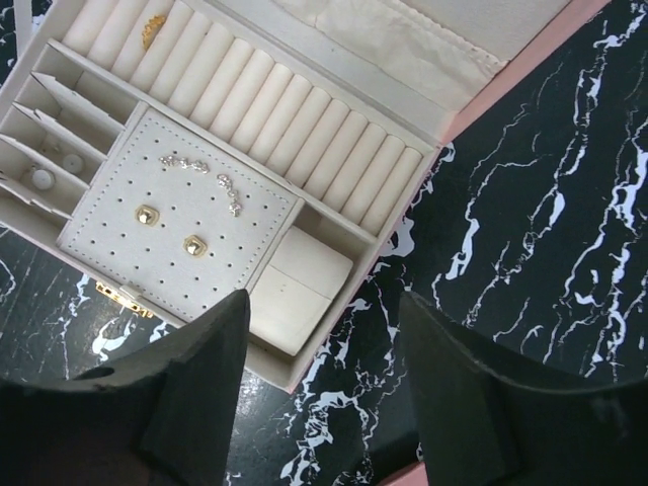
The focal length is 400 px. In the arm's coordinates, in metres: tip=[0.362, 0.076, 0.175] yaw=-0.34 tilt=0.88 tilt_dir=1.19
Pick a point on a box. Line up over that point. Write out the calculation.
Box: pixel (322, 122)
Where the gripper would land: (318, 282)
Error right in the image ≈ 0.003 m
Error up in the image ≈ 0.097 m
Image right, in the arm's axes = (cos(yaw), sin(yaw)) = (cos(-0.34), sin(-0.34)) = (0.943, -0.333)
Image up, in the arm's axes = (-sin(yaw), cos(yaw)) = (0.333, 0.943)
Move = error right * image right + error up * image up = 0.003 * (0.943, -0.333) + 0.097 * (0.333, 0.943) = (0.035, 0.090) m
Goal = tip + move = (0.362, 0.076) + (0.035, 0.090) = (0.397, 0.166) m
Length of the move = sqrt(0.035^2 + 0.090^2) = 0.097 m
Lined up to begin with (within 0.02 m)? 0.097 >= 0.02, so no
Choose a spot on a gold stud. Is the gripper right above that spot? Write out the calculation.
Gold stud: pixel (147, 215)
Where the gripper would land: (318, 282)
Error right in the image ≈ -0.099 m
Error up in the image ≈ 0.039 m
Image right, in the arm's axes = (cos(yaw), sin(yaw)) = (cos(-0.34), sin(-0.34)) = (0.943, -0.333)
Image up, in the arm's axes = (-sin(yaw), cos(yaw)) = (0.333, 0.943)
Move = error right * image right + error up * image up = -0.099 * (0.943, -0.333) + 0.039 * (0.333, 0.943) = (-0.080, 0.070) m
Goal = tip + move = (0.362, 0.076) + (-0.080, 0.070) = (0.282, 0.146) m
Length of the move = sqrt((-0.080)^2 + 0.070^2) = 0.106 m
Lined up (within 0.02 m)? 0.106 >= 0.02, so no
